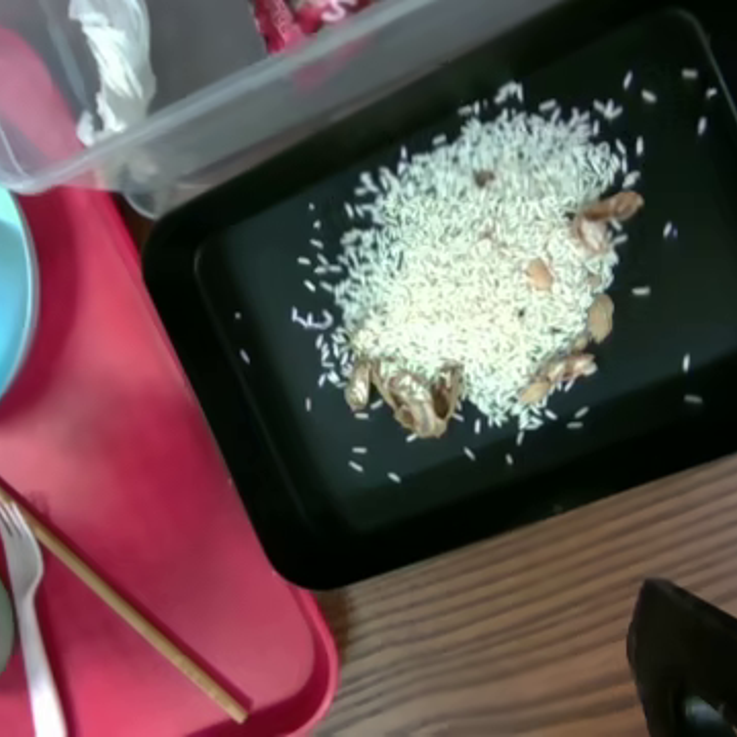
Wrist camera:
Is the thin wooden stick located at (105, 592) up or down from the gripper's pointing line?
Down.
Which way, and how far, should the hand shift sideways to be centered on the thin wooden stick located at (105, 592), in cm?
Left 11.6 centimetres.
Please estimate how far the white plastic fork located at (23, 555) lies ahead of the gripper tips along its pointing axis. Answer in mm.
Approximately 223 millimetres.
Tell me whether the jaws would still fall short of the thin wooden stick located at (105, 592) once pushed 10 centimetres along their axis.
Yes.
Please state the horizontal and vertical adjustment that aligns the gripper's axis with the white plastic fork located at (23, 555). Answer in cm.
Left 16.4 centimetres and down 18.1 centimetres.
